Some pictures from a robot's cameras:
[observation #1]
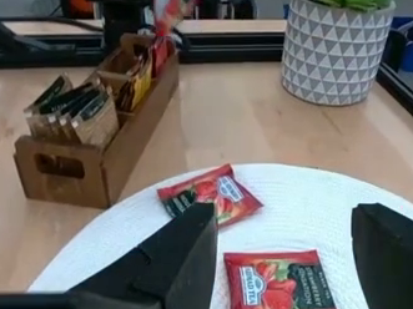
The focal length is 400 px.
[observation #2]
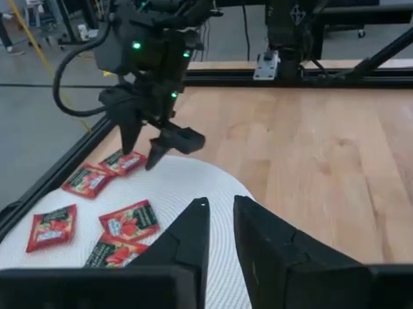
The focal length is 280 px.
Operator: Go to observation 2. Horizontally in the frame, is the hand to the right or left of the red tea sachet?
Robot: right
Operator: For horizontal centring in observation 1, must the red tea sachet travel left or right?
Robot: left
